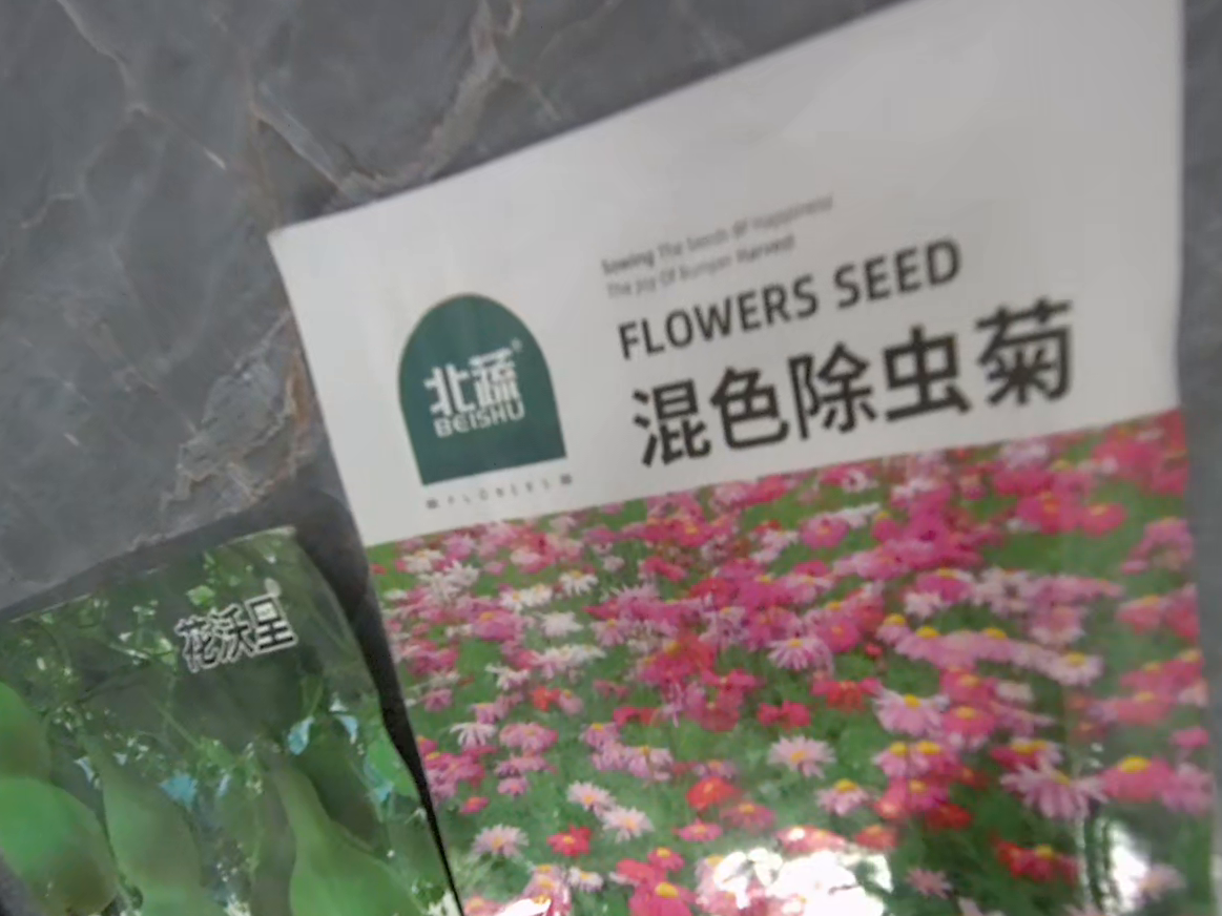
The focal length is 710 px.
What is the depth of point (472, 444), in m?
0.105
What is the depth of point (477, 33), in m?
0.090
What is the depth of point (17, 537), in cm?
13.9
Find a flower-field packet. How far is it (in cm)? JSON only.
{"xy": [795, 641], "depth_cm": 9.8}
